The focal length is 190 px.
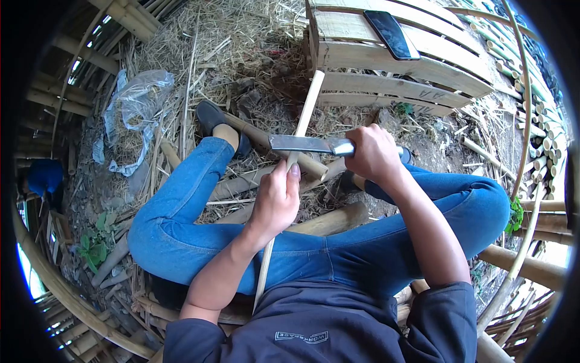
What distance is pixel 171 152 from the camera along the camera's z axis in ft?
1.937

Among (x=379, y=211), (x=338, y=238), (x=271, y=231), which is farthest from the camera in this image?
(x=379, y=211)

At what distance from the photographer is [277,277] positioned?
368 millimetres

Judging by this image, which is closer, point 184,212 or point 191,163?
point 184,212

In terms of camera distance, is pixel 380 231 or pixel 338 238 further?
pixel 338 238

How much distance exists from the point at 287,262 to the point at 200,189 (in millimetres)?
275

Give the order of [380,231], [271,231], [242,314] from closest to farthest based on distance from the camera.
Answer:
[271,231] < [380,231] < [242,314]

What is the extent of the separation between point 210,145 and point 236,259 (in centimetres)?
35.6

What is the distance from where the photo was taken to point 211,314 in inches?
10.45

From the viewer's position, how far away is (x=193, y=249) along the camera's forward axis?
30.5 cm

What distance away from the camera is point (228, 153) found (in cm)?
52.3

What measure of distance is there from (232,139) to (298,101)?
0.891 feet

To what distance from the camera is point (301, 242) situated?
40.9 centimetres

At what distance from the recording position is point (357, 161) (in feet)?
0.948

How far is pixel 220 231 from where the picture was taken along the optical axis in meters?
0.357

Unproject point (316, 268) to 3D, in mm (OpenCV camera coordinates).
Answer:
(47, 174, 373)

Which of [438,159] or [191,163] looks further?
[438,159]

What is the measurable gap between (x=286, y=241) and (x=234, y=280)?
0.501 feet

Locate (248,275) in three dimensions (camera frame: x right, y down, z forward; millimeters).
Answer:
(-102, 190, 362)

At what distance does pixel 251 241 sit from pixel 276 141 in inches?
5.74

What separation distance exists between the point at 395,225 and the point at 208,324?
406 mm

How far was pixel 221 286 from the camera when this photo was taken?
0.271m

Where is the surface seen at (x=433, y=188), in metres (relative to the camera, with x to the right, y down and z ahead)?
(0.303, 0.001, 0.324)
